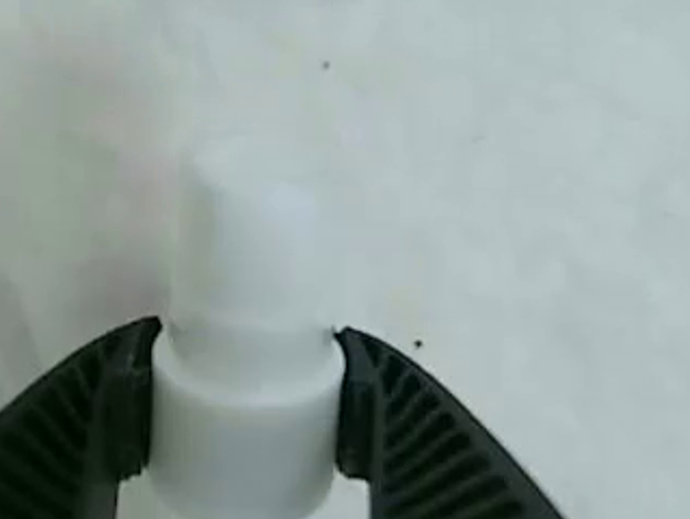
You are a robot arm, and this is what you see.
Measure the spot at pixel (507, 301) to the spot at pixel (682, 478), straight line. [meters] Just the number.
0.040
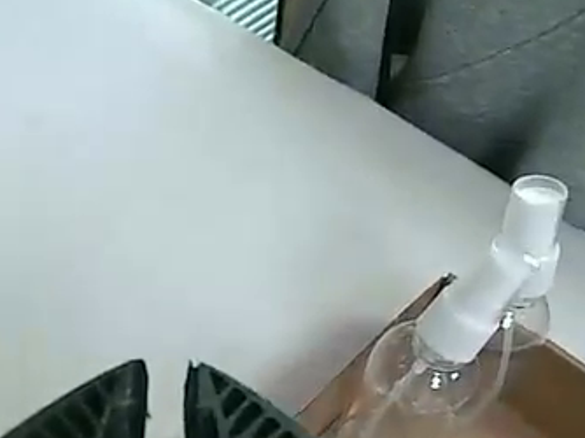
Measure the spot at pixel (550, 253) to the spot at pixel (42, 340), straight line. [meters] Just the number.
0.243
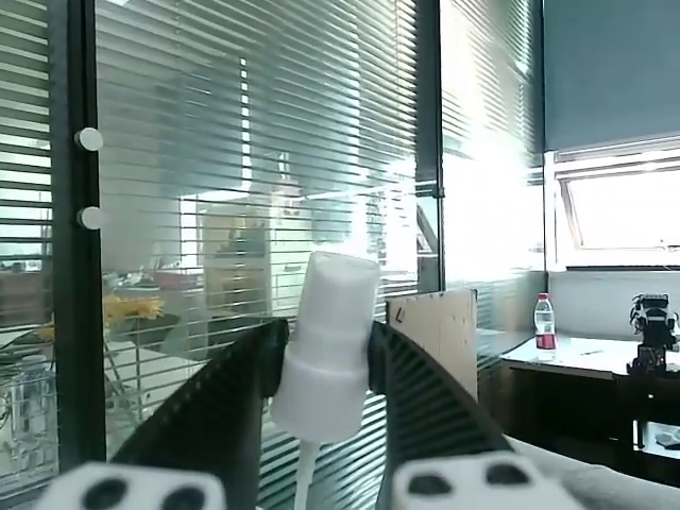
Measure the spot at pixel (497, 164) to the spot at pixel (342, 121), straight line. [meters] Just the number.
0.810
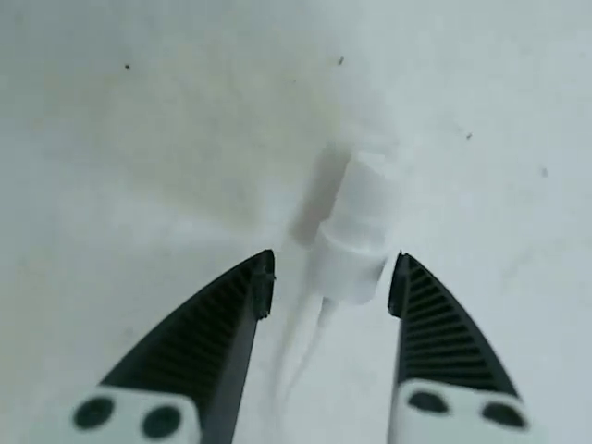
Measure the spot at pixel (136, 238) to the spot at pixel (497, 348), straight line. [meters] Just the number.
0.132
